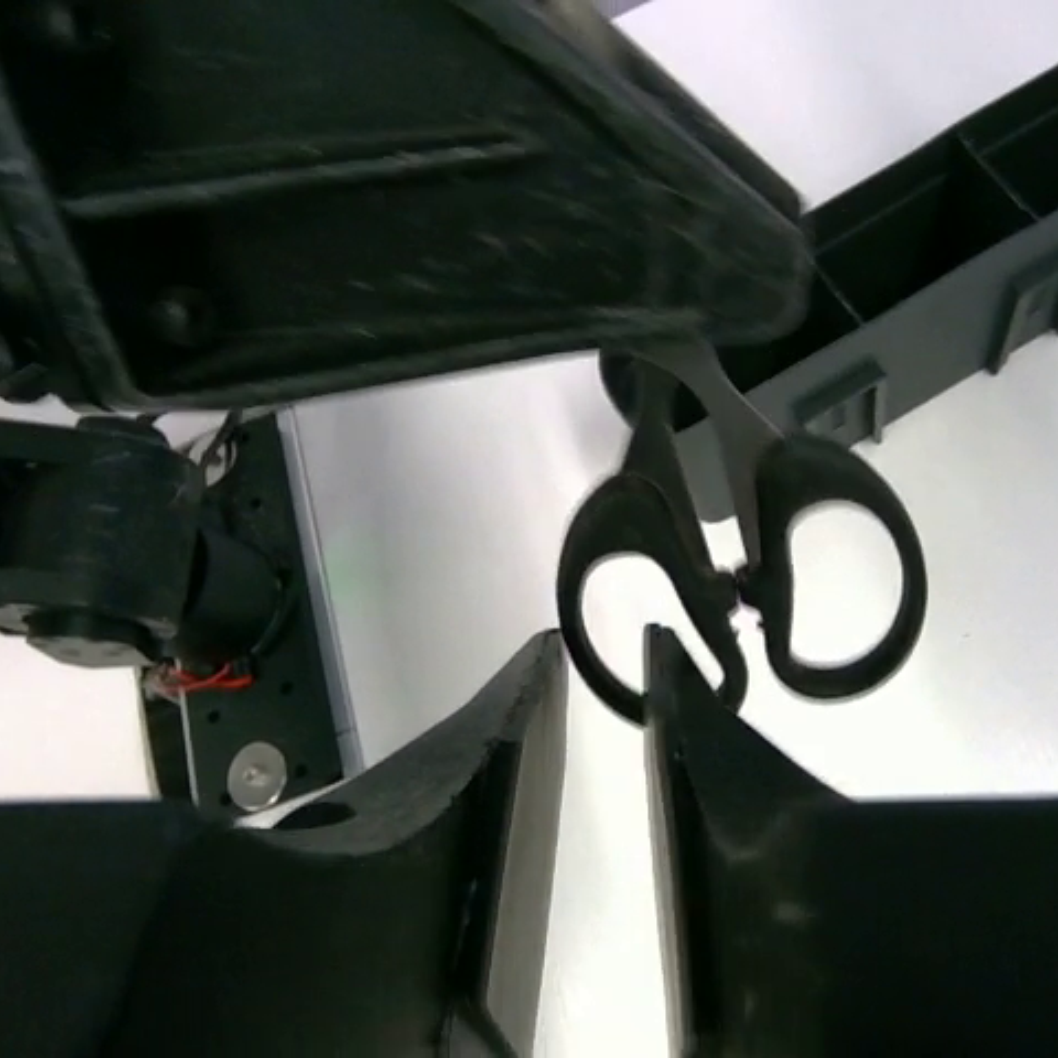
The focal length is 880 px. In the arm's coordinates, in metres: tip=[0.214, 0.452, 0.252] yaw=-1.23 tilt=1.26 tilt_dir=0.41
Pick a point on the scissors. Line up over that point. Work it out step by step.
Scissors: at (638, 512)
Going straight down, the gripper lands at: (749, 782)
Gap right in the image: about 0.010 m (as if seen from straight overhead; perspective puts the point's pixel left of the landing spot)
Gap up in the image: about 0.017 m
Image right, in the arm's axes = (cos(yaw), sin(yaw)) = (cos(-1.23), sin(-1.23)) = (0.334, -0.942)
Image up, in the arm's axes = (-sin(yaw), cos(yaw)) = (0.942, 0.334)
Move = gap right * image right + gap up * image up = 0.010 * (0.334, -0.942) + 0.017 * (0.942, 0.334) = (0.019, -0.004) m
Target = tip + move = (0.214, 0.452) + (0.019, -0.004) = (0.233, 0.448) m
Distance to move = sqrt(0.019^2 + (-0.004)^2) = 0.019 m
Lined up to begin with (within 0.02 m)? 0.019 < 0.02, so yes
